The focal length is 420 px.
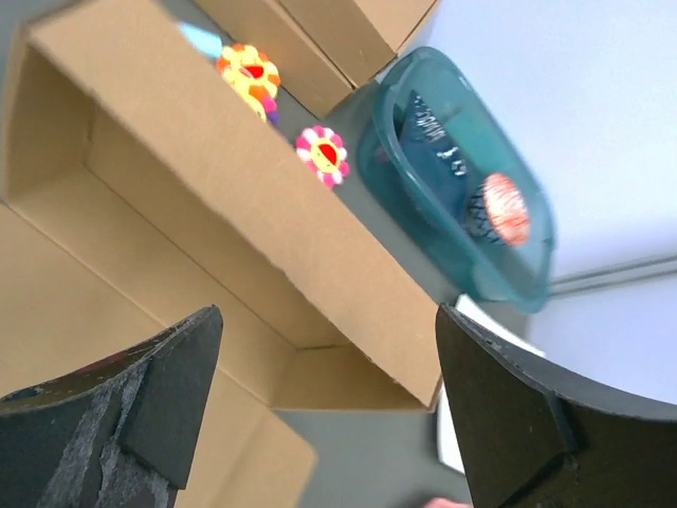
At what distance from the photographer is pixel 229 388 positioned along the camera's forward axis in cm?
34.6

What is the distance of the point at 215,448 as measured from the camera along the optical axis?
327 mm

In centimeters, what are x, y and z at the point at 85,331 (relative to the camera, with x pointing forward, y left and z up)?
(29.1, 17.9, -5.3)

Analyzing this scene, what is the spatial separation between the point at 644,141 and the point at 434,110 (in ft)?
0.944

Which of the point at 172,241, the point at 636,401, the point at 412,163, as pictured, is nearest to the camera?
the point at 636,401

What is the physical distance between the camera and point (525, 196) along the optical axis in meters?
0.672

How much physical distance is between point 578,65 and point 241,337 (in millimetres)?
530

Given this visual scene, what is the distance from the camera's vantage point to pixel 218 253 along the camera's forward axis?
333 mm

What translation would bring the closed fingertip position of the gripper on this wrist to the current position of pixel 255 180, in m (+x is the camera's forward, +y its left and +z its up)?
(0.049, 0.036, 0.057)

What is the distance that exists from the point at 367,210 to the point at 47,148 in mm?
337

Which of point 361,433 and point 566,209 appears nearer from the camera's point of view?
point 361,433

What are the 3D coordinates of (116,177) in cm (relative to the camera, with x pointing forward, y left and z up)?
(30.9, 16.7, 6.0)

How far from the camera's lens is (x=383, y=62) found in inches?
16.64

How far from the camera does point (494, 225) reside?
596 millimetres

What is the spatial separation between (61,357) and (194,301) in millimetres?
100

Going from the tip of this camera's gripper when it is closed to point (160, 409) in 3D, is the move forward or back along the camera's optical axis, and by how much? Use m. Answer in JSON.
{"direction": "back", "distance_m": 0.052}

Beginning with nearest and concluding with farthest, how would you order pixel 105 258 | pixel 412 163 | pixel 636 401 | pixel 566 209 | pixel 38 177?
pixel 636 401 < pixel 38 177 < pixel 105 258 < pixel 412 163 < pixel 566 209

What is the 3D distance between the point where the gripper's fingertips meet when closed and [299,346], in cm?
25.0

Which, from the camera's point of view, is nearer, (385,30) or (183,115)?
(183,115)

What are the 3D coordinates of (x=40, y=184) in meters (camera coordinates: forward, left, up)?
(0.295, 0.214, 0.052)

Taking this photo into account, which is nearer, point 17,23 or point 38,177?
point 38,177

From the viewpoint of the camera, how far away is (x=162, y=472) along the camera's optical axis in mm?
98

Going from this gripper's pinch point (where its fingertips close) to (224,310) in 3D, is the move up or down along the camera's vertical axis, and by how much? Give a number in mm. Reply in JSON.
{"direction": "down", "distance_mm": 26}

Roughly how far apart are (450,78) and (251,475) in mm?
550

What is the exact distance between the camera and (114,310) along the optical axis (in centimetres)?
30.6

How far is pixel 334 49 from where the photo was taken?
1.408 feet

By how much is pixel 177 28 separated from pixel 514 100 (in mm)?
533
